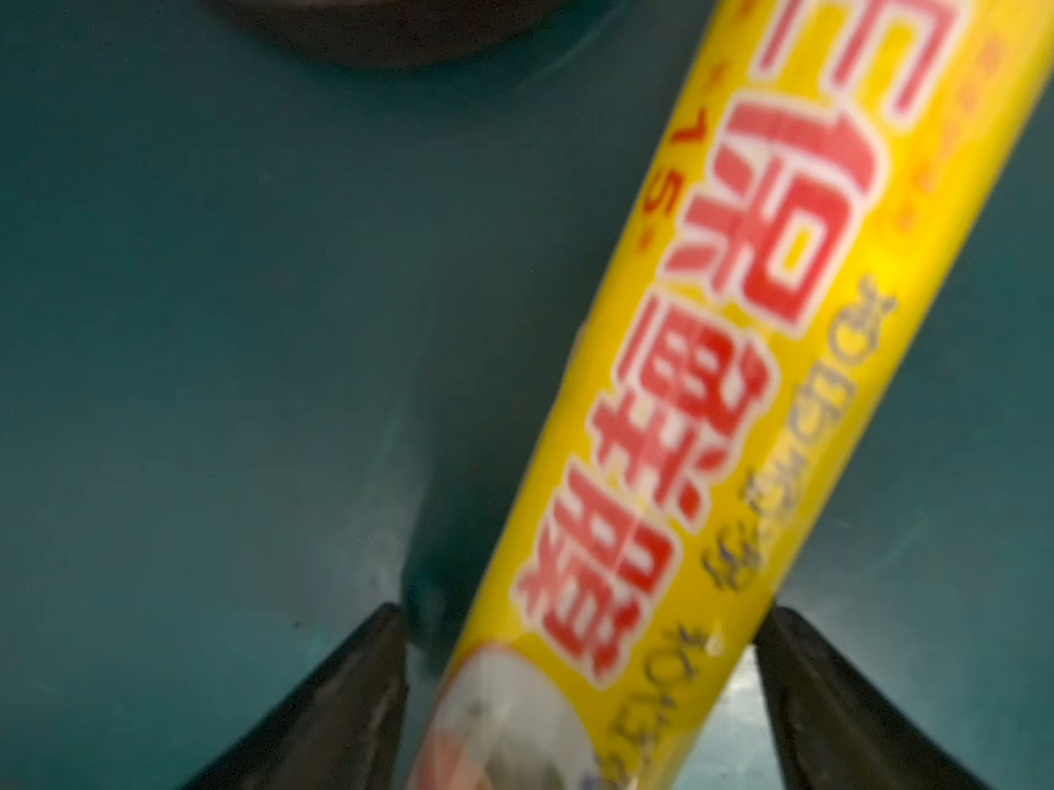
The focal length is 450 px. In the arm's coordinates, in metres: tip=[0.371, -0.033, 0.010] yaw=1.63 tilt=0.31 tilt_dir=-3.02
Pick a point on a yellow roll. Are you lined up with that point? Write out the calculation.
Yellow roll: pixel (715, 411)
Spot straight below the gripper: (588, 627)
Gap right in the picture ≈ 0.017 m
Gap up in the picture ≈ 0.053 m
Picture right, in the arm's axes = (cos(yaw), sin(yaw)) = (cos(1.63), sin(1.63)) = (-0.059, 0.998)
Picture up, in the arm's axes = (-sin(yaw), cos(yaw)) = (-0.998, -0.059)
Move = gap right · picture right + gap up · picture up = 0.017 · (-0.059, 0.998) + 0.053 · (-0.998, -0.059) = (-0.054, 0.014) m
Goal = tip + move = (0.371, -0.033) + (-0.054, 0.014) = (0.317, -0.019) m
Distance to move = √((-0.054)² + 0.014²) = 0.056 m
Lined up (within 0.02 m)? 0.056 ≥ 0.02, so no
